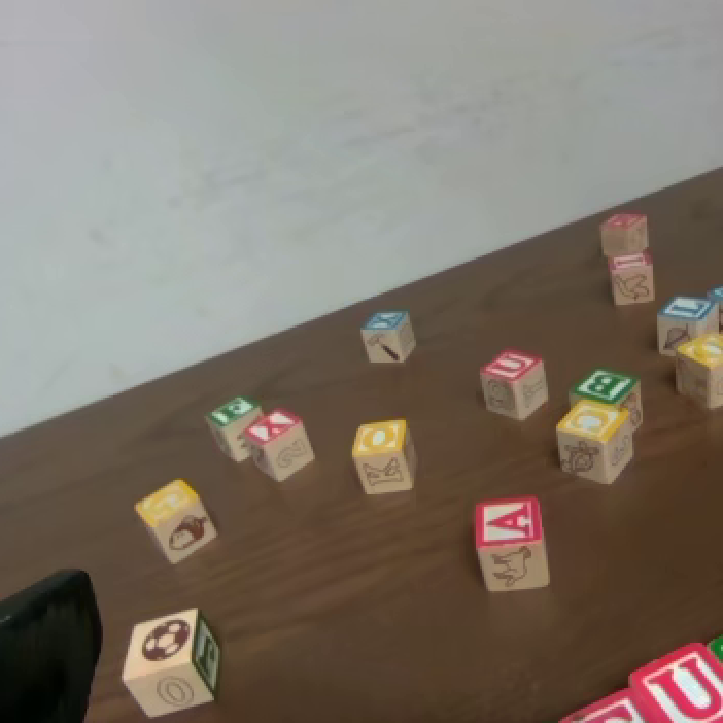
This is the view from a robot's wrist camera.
Q1. After a 0.28 m push forward along its pointing axis, is the end effector still shy of the block at (174, 651)? True or false?
A1. false

Q2. How far ahead along the tool axis is the cube at (507, 542) from the TCP?
A2. 0.162 m

Q3. need to line up on the block at (174, 651), how much each way
A3. 0.103 m left, then 0.160 m down

Q4. Sideways distance, fingertips to the cube at (507, 542)?
A4. 0.041 m right

